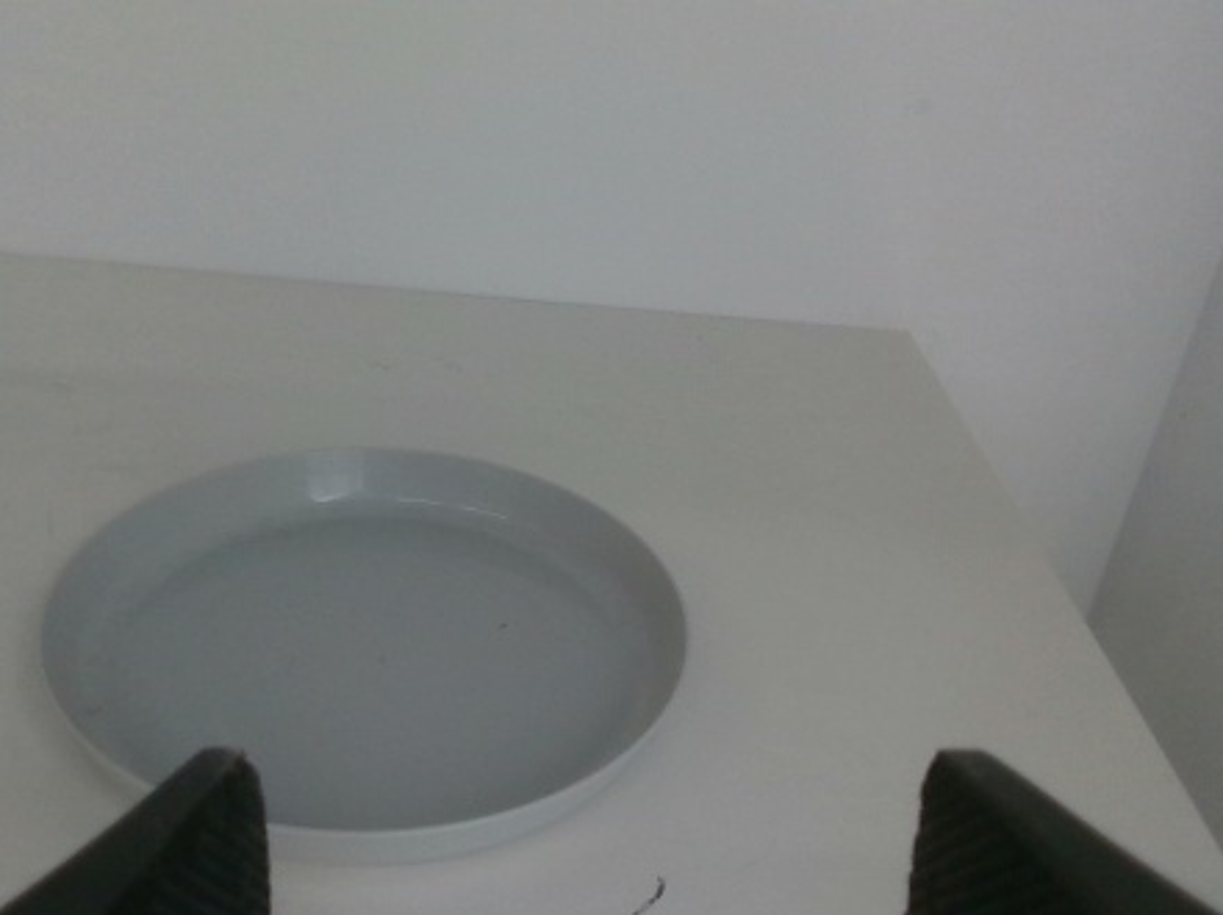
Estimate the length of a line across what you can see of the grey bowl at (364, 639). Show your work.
Actual size ≈ 19.0 cm
Edge pixels: (48, 599), (678, 681)
Apparent size = √((678 − 48)² + (681 − 599)²) = 635 px
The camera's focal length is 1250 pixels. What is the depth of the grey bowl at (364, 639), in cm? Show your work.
Depth = focal length × actual size / apparent size = 1250 × 19.0 / 635 = 37.4 cm
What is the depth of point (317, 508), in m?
0.45
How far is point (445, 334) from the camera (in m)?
0.60
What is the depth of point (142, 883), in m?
0.09
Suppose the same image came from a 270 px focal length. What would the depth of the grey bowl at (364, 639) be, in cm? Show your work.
Depth = focal length × actual size / apparent size = 270 × 19.0 / 635 = 8.1 cm
